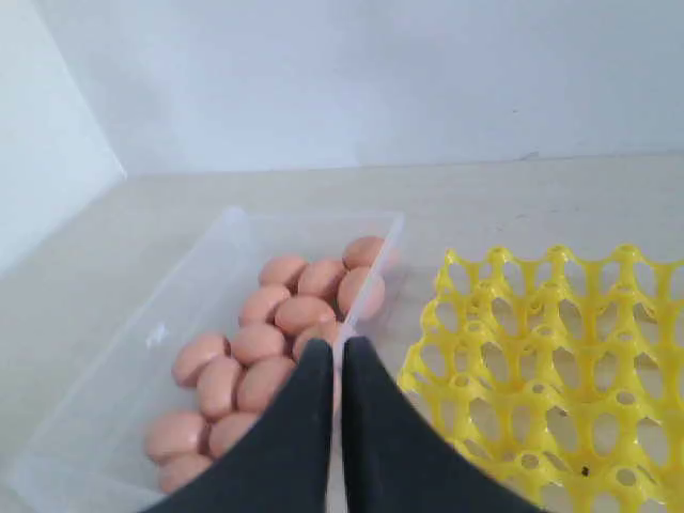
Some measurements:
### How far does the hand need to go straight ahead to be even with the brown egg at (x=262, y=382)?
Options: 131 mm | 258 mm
258 mm

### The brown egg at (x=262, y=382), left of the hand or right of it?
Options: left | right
left

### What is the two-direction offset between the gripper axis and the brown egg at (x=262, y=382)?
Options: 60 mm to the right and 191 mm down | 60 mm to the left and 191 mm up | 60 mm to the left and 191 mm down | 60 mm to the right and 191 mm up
60 mm to the left and 191 mm down

